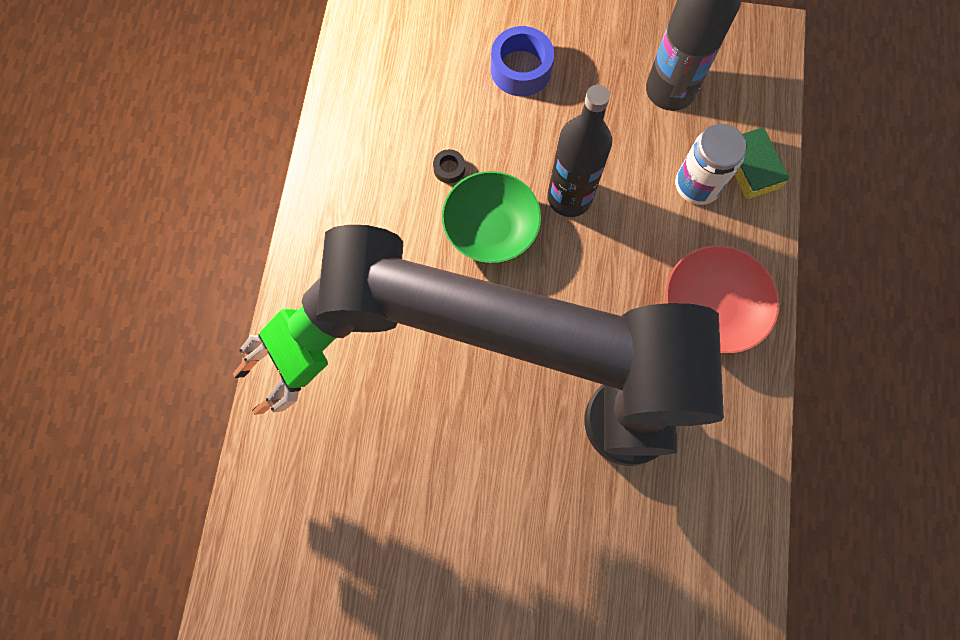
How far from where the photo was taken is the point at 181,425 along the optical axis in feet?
6.768

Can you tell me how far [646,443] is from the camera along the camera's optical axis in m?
1.021

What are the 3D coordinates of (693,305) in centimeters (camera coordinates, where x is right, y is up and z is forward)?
(21.4, 1.5, 77.0)

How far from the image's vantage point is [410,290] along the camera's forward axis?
0.891m

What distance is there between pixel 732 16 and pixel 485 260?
1.642 ft

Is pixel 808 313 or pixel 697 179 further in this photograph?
pixel 808 313

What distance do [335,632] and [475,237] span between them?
63.0cm

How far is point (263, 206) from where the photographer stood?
7.352ft

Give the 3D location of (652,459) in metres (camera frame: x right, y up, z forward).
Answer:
(0.253, -0.204, 1.124)

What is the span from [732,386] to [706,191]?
31.0 centimetres

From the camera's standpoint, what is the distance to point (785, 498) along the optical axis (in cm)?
114.1

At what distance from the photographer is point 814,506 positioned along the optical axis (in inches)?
79.42

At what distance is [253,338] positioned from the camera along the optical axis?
104.1 cm

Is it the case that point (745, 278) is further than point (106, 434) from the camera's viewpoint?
No

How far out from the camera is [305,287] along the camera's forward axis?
1.226m

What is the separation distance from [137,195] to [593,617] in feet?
5.969

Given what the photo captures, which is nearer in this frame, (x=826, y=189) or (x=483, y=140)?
(x=483, y=140)
